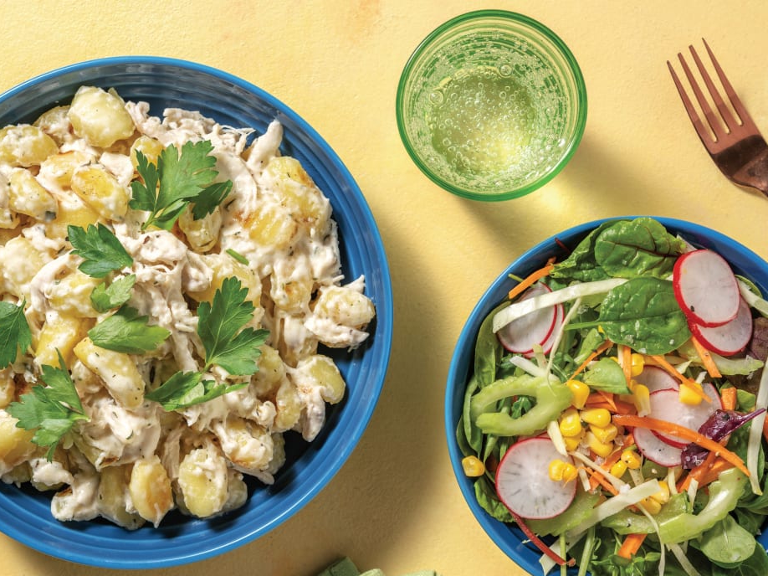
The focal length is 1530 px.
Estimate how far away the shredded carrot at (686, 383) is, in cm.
62.3
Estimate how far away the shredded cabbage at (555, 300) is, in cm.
63.0
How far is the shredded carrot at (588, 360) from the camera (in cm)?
63.1
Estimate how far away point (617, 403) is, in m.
0.626
